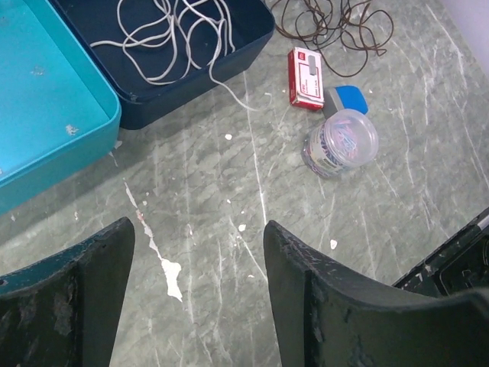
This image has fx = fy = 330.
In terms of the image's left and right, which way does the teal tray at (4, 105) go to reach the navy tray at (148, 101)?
right

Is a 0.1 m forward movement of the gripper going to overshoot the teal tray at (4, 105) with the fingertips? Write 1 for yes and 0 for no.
0

